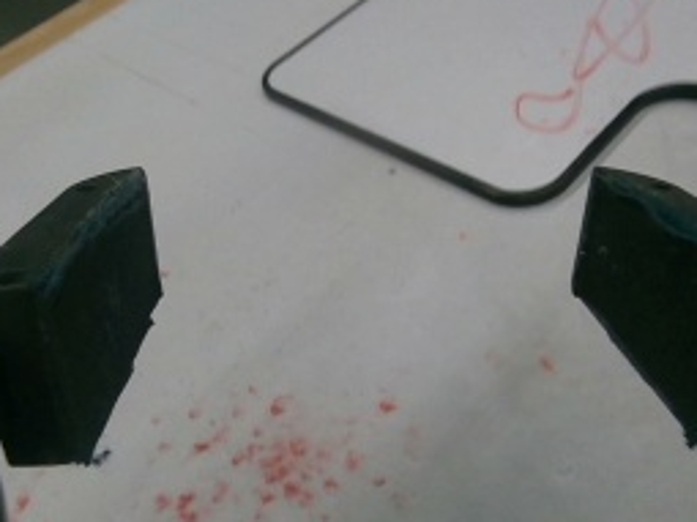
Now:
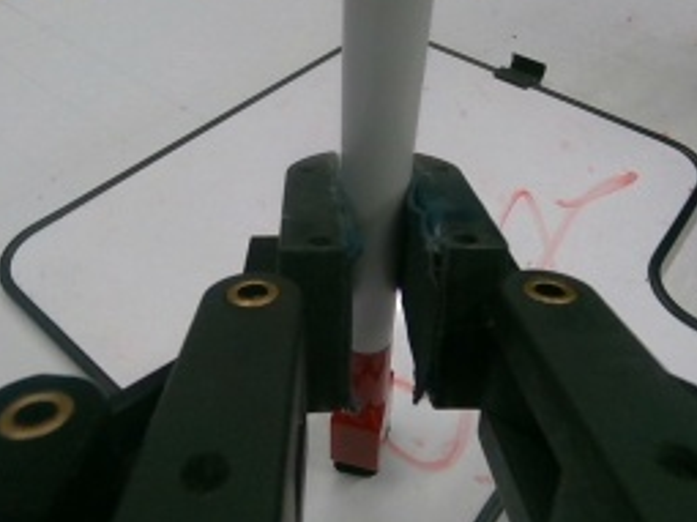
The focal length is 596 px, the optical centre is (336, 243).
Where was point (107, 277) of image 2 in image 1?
[330, 77]
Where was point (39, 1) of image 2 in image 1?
out of view
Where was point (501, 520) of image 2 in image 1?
[606, 153]
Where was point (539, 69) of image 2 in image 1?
out of view
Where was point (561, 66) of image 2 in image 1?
out of view
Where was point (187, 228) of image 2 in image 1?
[375, 45]
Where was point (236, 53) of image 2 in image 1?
out of view
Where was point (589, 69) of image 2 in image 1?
out of view
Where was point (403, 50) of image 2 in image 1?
out of view
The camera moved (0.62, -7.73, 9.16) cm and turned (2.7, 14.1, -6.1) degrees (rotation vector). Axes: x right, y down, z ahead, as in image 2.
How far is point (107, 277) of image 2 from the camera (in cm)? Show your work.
In image 1: (330, 77)
Lens distortion: small
Without the rotation = (330, 77) rotated by (-2.7, -14.1, 6.1) degrees = (198, 95)
Disparity in y = 95 - 277 = -182 px
Pixels from centre = 95 - 243 = -148 px
Depth = (focal length * move down - pixels from centre * move ahead) / disparity = (596 * (-7.73) - (-148) * 9.16) / (-182) = (-4607.08 - (-1355.68)) / (-182) = -3251.4 / (-182) = 17.9 cm
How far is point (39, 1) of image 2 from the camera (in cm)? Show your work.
In image 1: out of view, so can't triangulate
Estimated depth ≈ 30.7 cm
